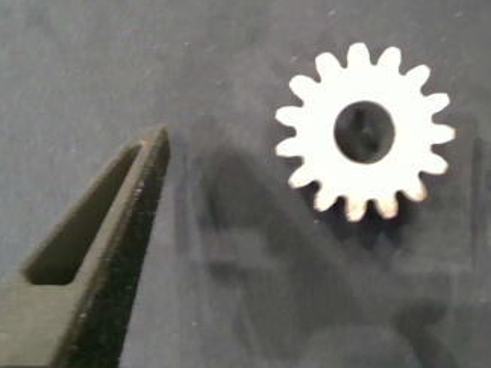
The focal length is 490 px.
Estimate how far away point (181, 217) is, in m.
0.145
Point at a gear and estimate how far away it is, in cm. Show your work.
Position in the image: (361, 180)
Opposite edges: (296, 131), (453, 131)
Apparent span = 453 - 296 = 157 px
Real span ≈ 3.7 cm
Depth = focal length * real span / apparent span = 490 * 3.7 / 157 = 11.5 cm
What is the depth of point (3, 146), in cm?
14.4
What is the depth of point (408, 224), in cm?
14.5
